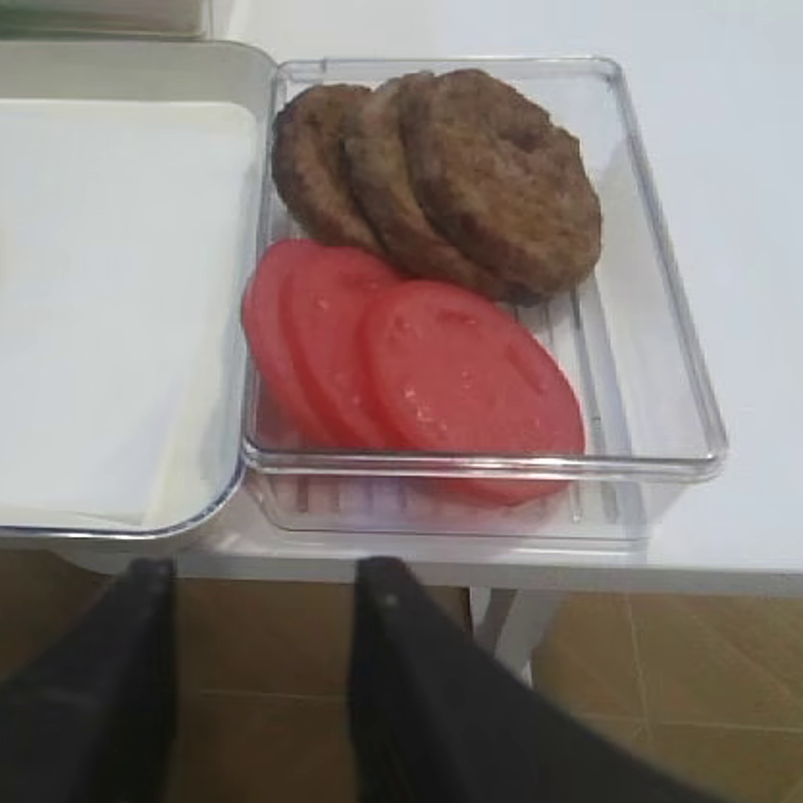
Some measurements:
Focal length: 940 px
how far left or right do the fingers have to go to be in line with the slice at (465, 384)
I need it in inches. Return JSON. Count right as positive.
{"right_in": 2.5}
what is distance of the slice at (465, 384) to the camera
I need it in inches. Return JSON.
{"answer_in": 11.8}
